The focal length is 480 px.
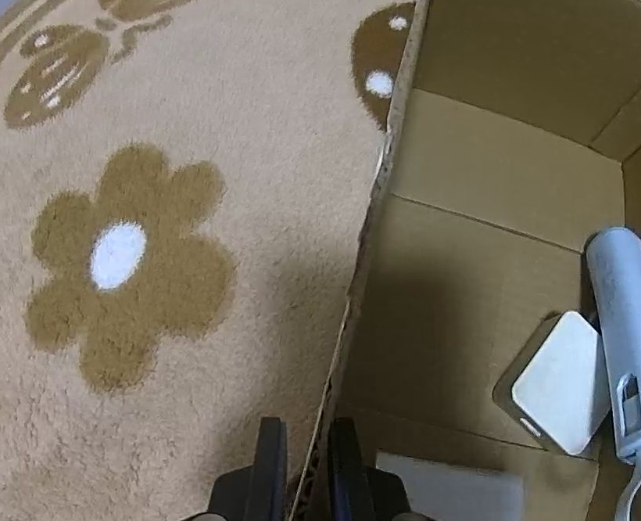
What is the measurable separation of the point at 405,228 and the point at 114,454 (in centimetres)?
16.5

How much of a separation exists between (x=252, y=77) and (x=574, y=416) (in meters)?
0.234

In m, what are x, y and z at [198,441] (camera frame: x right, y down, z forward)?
(-0.051, 0.075, 0.187)

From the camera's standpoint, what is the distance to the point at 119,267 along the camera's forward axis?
216 millimetres

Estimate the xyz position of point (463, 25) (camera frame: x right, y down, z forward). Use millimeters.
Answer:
(64, -106, 192)

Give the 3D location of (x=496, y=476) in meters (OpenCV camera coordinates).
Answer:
(0.075, 0.089, 0.178)

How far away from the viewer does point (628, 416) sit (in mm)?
144

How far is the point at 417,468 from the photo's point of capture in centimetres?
18.0

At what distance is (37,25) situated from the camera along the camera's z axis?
12.06 inches

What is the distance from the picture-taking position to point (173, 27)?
280mm

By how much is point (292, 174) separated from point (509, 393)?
141 millimetres

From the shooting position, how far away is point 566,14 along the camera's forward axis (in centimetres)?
16.4

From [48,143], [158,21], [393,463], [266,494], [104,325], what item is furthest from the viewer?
[158,21]

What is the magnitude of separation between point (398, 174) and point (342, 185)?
2.7 centimetres

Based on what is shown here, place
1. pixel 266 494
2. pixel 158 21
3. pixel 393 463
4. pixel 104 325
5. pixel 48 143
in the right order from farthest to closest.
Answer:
pixel 158 21 → pixel 48 143 → pixel 104 325 → pixel 393 463 → pixel 266 494

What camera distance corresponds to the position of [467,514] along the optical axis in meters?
0.171

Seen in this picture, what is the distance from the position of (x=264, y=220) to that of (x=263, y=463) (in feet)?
0.470

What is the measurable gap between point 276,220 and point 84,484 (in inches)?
5.90

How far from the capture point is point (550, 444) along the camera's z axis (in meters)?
0.177

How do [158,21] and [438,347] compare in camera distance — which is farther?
[158,21]

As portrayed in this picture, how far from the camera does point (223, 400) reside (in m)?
0.193

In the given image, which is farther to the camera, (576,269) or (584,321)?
(576,269)
